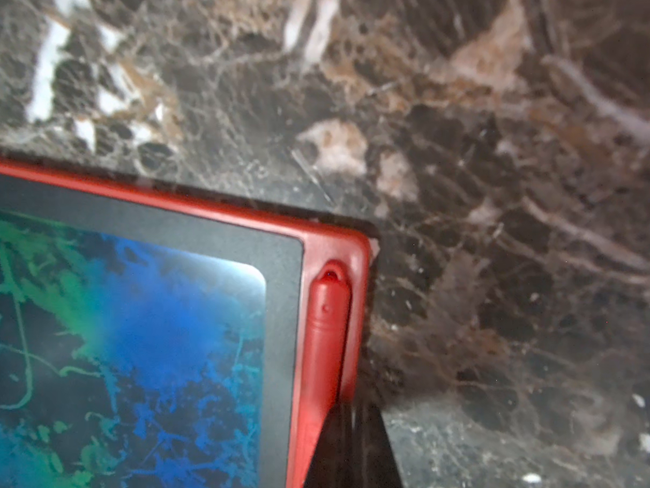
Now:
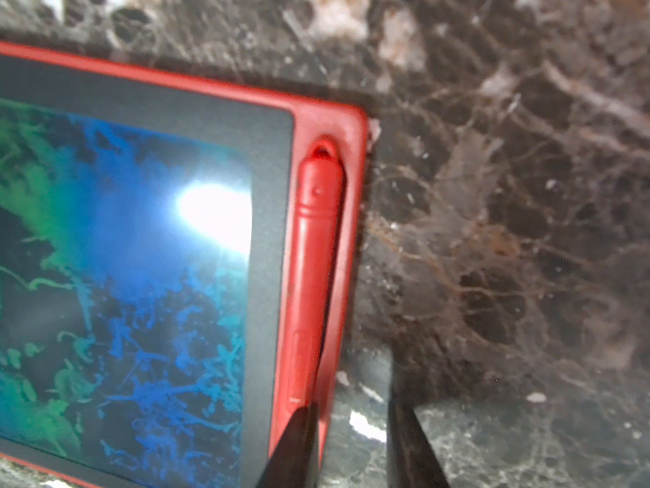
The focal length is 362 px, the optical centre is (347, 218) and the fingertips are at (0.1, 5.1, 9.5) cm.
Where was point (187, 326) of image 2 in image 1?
[206, 412]
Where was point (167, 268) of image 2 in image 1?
[188, 363]
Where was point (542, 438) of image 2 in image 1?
out of view
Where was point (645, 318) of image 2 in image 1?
[628, 412]
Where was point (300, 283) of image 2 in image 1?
[312, 384]
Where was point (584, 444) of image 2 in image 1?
out of view
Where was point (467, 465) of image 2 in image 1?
out of view
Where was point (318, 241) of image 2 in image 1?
[327, 349]
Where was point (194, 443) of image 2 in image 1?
out of view
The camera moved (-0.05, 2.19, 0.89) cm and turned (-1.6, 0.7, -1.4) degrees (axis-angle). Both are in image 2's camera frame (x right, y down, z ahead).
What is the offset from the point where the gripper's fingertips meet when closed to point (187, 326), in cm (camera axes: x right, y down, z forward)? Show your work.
Same point in image 1: (206, 412)
Lens distortion: small, but non-square pixels can throw off triangulation
Estimated depth ≈ 10.0 cm
Right of the camera ≈ -4.4 cm
Down from the camera ≈ 2.8 cm
From the fingertips = (right, down, depth) − fingertips = (-4.4, 2.8, 10.0) − (0.1, 5.1, 9.5) = (-4.5, -2.3, 0.5) cm
Between the fingers? maybe
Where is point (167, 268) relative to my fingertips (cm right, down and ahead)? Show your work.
Same point in image 1: (188, 363)
Lens distortion: small, but non-square pixels can throw off triangulation
Estimated depth ≈ 9.5 cm
Right of the camera = (x − centre x) × depth ÷ focal length = (167 − 347) × 9.5 ÷ 362 = -4.7 cm
Down from the camera = (y − centre y) × depth ÷ focal length = (268 − 218) × 9.5 ÷ 362 = 1.3 cm
From the fingertips = (right, down, depth) − fingertips = (-4.7, 1.3, 9.5) − (0.1, 5.1, 9.5) = (-4.8, -3.8, 0.0) cm
Between the fingers? no
